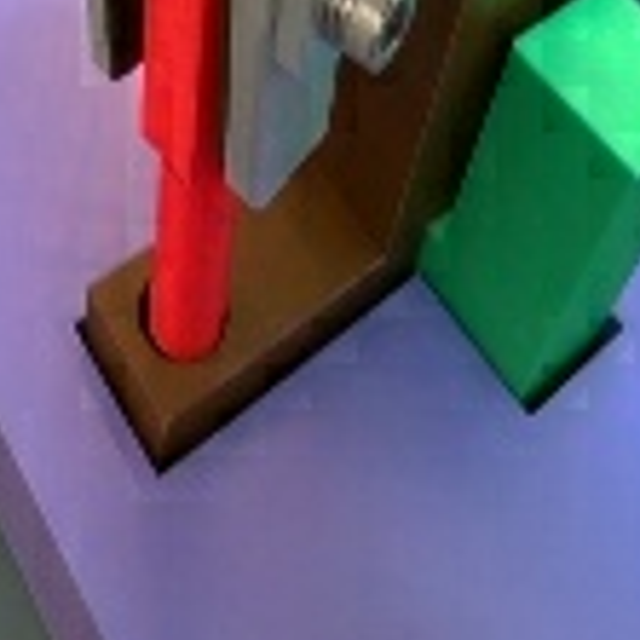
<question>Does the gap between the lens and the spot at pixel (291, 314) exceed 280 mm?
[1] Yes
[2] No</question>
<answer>2</answer>
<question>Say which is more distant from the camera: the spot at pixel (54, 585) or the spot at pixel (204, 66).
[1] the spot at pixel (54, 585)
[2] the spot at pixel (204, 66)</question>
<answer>1</answer>
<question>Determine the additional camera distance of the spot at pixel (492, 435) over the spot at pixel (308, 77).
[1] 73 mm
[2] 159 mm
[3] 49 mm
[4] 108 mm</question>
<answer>1</answer>
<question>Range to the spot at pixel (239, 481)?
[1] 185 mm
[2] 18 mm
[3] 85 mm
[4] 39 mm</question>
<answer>1</answer>
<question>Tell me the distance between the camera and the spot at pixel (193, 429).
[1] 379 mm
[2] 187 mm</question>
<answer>2</answer>
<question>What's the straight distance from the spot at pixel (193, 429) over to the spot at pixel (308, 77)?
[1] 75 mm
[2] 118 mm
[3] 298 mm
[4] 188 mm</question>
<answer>1</answer>
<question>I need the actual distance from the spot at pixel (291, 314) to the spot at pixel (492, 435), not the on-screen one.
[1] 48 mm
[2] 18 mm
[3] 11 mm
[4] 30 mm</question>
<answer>1</answer>
